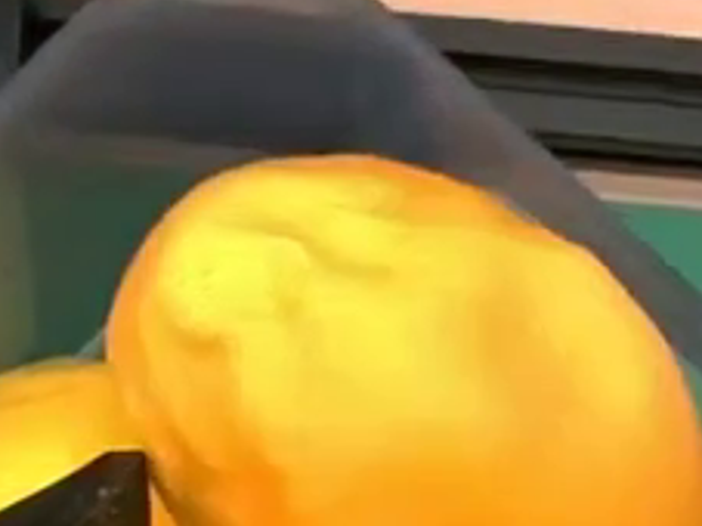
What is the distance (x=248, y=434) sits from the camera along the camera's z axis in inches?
3.73

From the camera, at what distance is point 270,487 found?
94 millimetres

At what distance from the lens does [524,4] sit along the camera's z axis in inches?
7.89

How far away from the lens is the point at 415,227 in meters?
0.102

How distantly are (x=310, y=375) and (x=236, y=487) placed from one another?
0.014 meters

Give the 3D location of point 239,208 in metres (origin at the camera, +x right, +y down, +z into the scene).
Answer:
(-0.012, -0.005, 0.105)

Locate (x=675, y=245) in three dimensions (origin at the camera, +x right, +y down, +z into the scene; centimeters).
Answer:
(6.3, -0.3, 19.7)

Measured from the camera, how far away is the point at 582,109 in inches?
7.36

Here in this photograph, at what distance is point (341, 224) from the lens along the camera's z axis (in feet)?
0.337

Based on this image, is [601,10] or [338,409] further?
[601,10]

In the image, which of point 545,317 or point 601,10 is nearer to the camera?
point 545,317

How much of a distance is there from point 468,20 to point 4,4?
0.082m

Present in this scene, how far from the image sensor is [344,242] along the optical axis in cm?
10.1

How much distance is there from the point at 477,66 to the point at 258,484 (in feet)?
0.367

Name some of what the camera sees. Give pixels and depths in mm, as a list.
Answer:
- topmost yellow-orange fruit (409,440): 93 mm

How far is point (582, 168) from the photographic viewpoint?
19.6 centimetres

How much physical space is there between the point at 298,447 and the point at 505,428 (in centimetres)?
2.0
